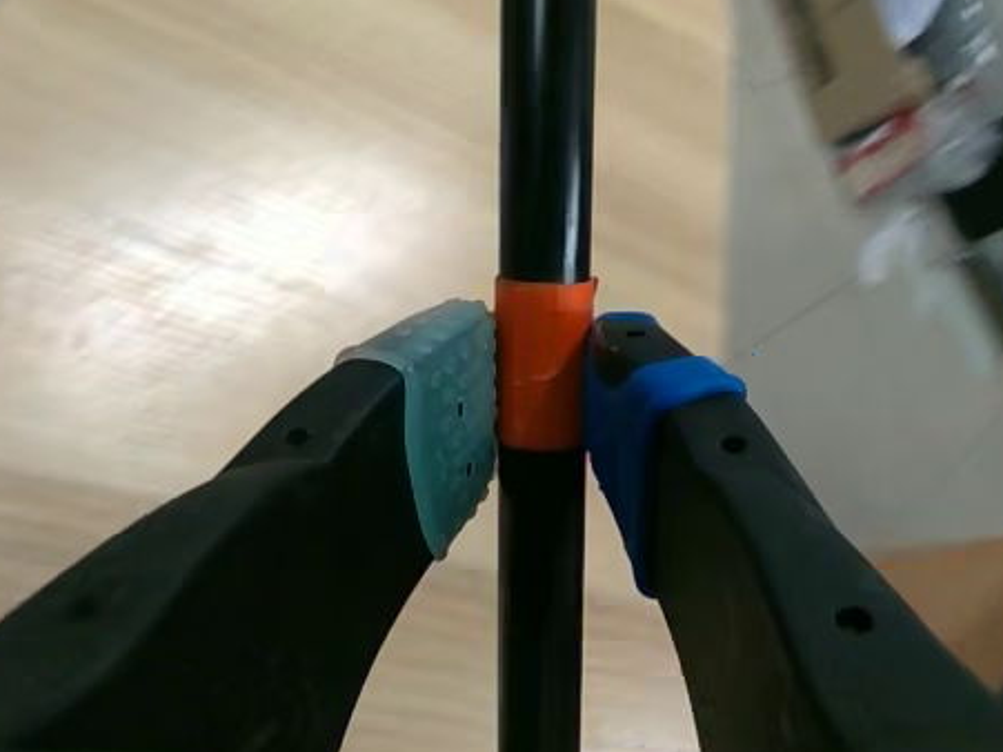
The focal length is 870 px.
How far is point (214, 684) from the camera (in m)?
0.068
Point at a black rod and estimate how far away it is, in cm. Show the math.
Pixel: (545, 74)
Edge pixels: (494, 319), (590, 320)
Size in the image = √((590 - 494)² + (320 - 319)²) = 96 px
Physical size ≈ 1.3 cm
Depth = focal length × physical size / size in the image = 870 × 1.3 / 96 = 11.8 cm
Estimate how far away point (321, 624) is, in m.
0.084
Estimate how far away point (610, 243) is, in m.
0.436
